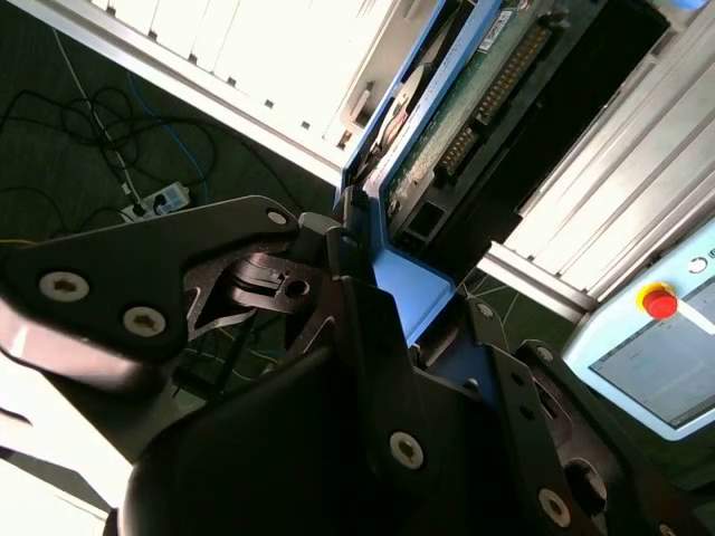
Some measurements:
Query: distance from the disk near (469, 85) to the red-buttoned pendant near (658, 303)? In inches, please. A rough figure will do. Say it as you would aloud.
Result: Seventeen inches
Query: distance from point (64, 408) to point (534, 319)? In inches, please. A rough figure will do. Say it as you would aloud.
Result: Sixty-five inches
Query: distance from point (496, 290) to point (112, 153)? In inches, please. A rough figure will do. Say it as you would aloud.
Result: Fifty-one inches
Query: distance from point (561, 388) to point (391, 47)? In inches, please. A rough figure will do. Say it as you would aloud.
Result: Fourteen inches
